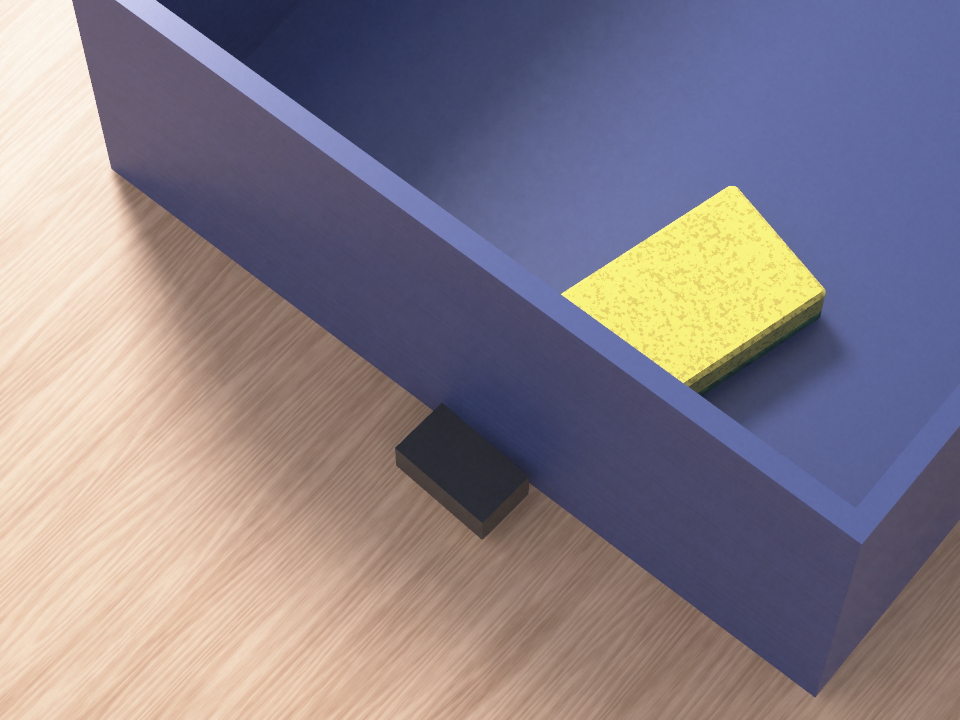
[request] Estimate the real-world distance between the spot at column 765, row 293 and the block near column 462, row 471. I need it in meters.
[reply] 0.16
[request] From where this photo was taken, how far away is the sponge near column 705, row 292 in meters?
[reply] 1.28
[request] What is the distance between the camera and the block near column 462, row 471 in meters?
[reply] 1.26
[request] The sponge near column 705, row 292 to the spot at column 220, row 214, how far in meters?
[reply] 0.21
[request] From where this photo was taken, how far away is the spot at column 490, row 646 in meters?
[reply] 1.24
